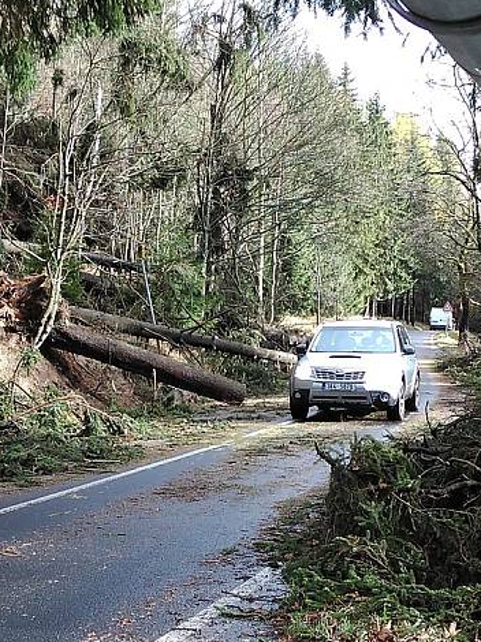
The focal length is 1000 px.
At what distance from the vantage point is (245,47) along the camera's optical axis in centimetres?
2976

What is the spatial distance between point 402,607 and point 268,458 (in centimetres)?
866

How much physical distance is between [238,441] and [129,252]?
943cm

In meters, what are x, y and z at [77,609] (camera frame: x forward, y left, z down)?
(6.96, 1.13, 2.00)

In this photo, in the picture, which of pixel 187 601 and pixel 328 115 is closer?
pixel 187 601

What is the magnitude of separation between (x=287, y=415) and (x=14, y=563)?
521 inches

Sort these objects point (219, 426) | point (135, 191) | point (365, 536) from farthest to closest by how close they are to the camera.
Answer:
point (135, 191) > point (219, 426) > point (365, 536)

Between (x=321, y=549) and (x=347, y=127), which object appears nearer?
(x=321, y=549)

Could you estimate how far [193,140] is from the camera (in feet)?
93.2

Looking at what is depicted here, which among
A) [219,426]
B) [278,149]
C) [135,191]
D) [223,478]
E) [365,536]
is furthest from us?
[278,149]

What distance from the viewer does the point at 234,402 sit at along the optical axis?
2100 cm

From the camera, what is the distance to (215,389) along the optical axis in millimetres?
20772

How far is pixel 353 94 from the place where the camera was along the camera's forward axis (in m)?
37.7

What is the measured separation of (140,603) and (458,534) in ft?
7.55

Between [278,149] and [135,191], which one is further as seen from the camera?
[278,149]

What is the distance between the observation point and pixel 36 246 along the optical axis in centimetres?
2123

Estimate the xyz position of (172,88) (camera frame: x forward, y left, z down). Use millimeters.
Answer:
(23069, 1533, -5302)

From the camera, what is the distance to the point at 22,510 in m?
10.8

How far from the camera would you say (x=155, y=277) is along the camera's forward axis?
79.3 ft

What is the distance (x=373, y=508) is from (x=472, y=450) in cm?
106

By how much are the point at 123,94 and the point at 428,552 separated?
16444mm

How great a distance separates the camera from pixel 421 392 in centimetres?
2810

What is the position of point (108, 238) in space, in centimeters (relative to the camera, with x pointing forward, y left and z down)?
(2493, 324, -203)
